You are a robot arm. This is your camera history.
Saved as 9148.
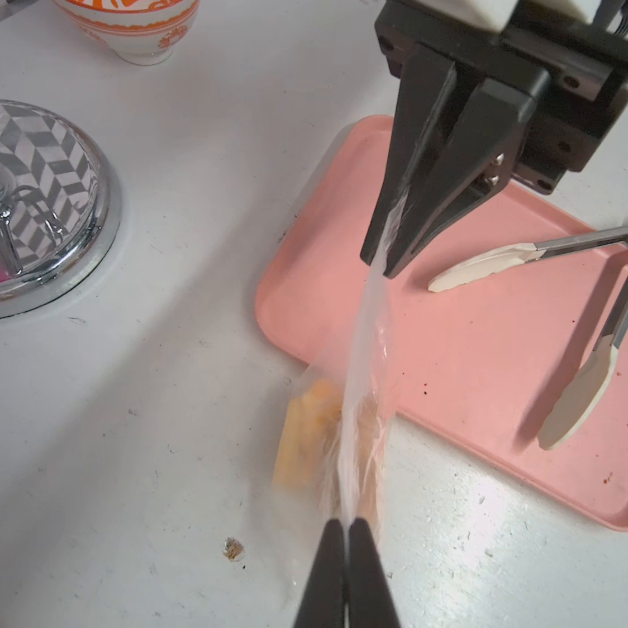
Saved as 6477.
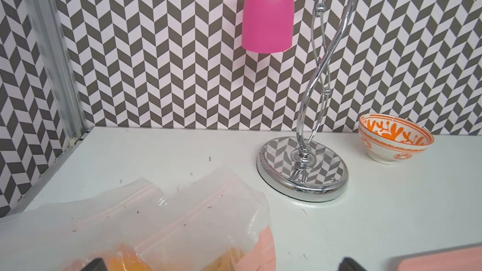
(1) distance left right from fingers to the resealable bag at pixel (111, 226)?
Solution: 12.2 cm to the left, more or less.
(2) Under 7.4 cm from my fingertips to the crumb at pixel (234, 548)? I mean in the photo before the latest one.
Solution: No.
